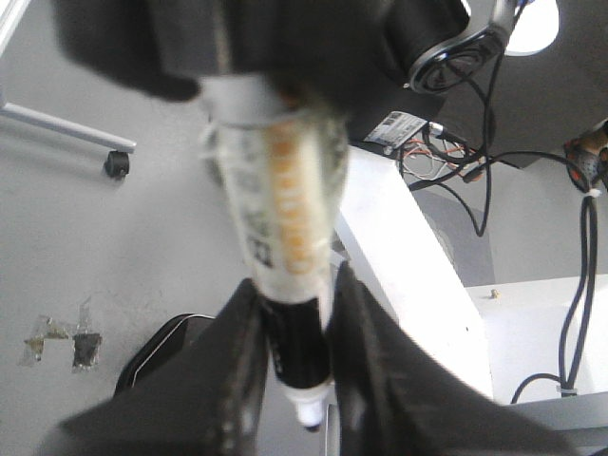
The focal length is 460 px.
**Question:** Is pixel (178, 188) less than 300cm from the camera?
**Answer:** yes

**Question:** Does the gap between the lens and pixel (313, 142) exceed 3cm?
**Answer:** yes

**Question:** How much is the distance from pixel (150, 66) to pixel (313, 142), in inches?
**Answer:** Estimated: 1.0in.

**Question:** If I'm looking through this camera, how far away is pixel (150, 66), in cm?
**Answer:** I'd estimate 6.3cm.

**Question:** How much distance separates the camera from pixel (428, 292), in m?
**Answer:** I'd say 0.513m.

